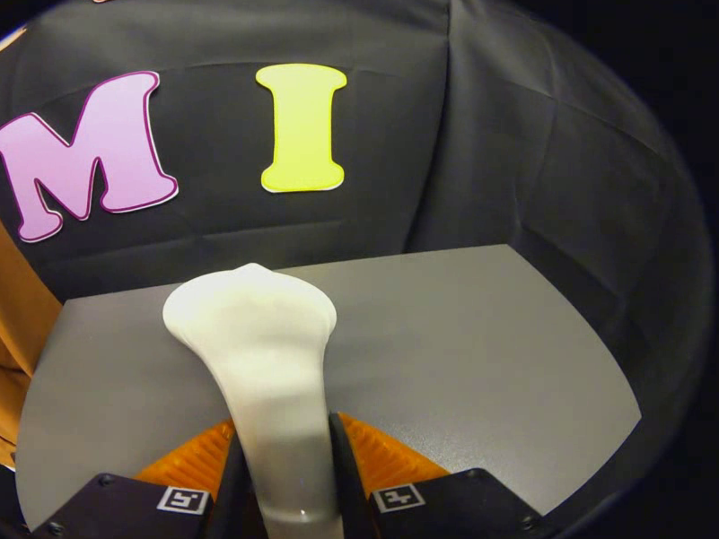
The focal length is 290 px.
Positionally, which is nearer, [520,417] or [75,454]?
[75,454]

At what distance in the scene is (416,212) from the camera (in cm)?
79.5

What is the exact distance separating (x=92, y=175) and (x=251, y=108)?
0.317 metres

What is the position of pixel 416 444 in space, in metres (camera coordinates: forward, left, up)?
(0.140, -0.040, -0.113)

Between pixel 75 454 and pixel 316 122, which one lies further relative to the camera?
pixel 316 122

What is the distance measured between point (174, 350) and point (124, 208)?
17.02 inches

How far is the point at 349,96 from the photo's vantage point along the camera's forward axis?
0.497 metres

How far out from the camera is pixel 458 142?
63.0 centimetres

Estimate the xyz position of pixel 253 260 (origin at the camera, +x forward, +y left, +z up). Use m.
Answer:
(0.634, 0.237, 0.026)

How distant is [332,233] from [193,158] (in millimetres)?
373

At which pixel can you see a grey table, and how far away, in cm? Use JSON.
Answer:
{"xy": [474, 347], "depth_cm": 20.4}

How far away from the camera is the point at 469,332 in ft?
0.704

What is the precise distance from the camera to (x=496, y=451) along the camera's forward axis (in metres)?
0.139

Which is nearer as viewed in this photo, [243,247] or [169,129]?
[169,129]

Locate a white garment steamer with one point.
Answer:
(258,356)

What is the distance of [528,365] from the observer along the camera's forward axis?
19.8cm

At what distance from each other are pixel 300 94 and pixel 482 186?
1.540 feet

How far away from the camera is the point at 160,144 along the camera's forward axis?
380 millimetres

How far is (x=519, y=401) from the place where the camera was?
0.172 metres
